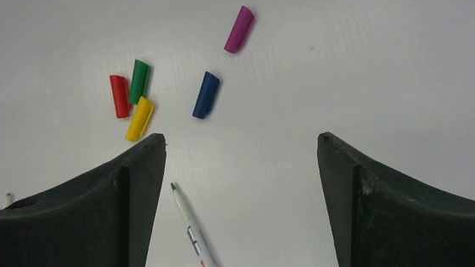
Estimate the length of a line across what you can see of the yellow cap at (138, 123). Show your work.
Physical size ~ 4.0 cm
Endpoints: (132, 141), (148, 100)
Apparent size = sqrt((148 - 132)**2 + (141 - 100)**2) = 44 px
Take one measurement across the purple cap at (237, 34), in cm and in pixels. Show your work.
Physical size ~ 4.1 cm
Endpoints: (230, 52), (249, 9)
Apparent size = sqrt((249 - 230)**2 + (52 - 9)**2) = 47 px
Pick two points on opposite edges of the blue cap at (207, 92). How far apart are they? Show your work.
Physical size ~ 4.0 cm
Endpoints: (199, 118), (213, 75)
Apparent size = sqrt((213 - 199)**2 + (118 - 75)**2) = 45 px
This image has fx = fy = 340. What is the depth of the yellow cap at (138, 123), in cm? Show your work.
Distance from the camera = focal length * physical size / apparent size = 340 * 4.0 / 44 = 30.9 cm
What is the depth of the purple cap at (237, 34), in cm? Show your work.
Distance from the camera = focal length * physical size / apparent size = 340 * 4.1 / 47 = 29.7 cm
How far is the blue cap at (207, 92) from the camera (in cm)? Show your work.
Distance from the camera = focal length * physical size / apparent size = 340 * 4.0 / 45 = 30.2 cm
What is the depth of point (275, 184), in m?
0.279
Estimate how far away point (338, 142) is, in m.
0.127
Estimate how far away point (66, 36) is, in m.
0.347
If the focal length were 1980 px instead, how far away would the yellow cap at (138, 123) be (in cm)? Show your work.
Distance from the camera = focal length * physical size / apparent size = 1980 * 4.0 / 44 = 180.0 cm
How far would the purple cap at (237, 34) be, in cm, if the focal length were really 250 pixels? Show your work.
Distance from the camera = focal length * physical size / apparent size = 250 * 4.1 / 47 = 21.8 cm
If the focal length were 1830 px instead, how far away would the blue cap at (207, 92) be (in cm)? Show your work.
Distance from the camera = focal length * physical size / apparent size = 1830 * 4.0 / 45 = 162.7 cm
